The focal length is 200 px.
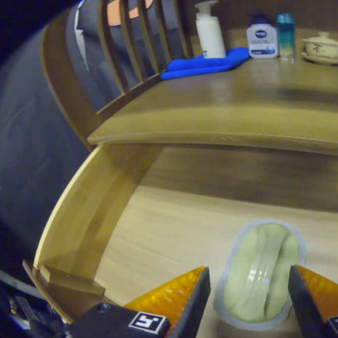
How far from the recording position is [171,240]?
0.769 ft

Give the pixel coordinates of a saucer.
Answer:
(324,60)

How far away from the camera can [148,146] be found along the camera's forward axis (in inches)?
13.16

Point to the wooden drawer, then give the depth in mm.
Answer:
(101, 201), 271 mm

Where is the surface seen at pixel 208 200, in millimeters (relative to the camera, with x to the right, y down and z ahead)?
(51, 46, 250)

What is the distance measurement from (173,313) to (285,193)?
20.2cm

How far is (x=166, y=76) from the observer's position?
343mm

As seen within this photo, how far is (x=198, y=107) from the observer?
0.652 ft

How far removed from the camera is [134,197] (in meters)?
0.315

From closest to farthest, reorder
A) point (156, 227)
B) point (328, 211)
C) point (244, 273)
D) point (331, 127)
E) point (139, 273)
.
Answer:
point (331, 127), point (244, 273), point (328, 211), point (139, 273), point (156, 227)

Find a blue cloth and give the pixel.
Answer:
(205,65)

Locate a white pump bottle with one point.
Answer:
(210,30)

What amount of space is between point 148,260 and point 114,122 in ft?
0.697

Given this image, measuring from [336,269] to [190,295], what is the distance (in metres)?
0.156

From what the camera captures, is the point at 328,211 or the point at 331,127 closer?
the point at 331,127

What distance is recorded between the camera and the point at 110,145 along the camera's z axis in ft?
0.883

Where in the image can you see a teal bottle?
(285,35)

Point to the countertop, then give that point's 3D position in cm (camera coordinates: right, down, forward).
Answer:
(285, 110), at (9.3, -6.3, 14.2)

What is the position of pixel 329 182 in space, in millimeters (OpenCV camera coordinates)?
(195, 14, 184)

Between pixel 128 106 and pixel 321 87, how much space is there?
27.1cm

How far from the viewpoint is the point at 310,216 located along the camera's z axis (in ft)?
0.557

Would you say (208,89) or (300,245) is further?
(208,89)

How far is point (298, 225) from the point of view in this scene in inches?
6.72
